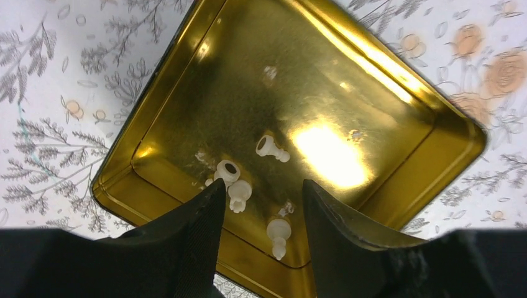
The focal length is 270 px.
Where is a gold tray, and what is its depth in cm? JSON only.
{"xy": [275, 69], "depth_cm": 18.3}
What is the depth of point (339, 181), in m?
0.208
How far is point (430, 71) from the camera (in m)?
0.186
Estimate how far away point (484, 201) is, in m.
0.218
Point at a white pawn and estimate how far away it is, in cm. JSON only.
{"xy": [266, 147], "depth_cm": 19.8}
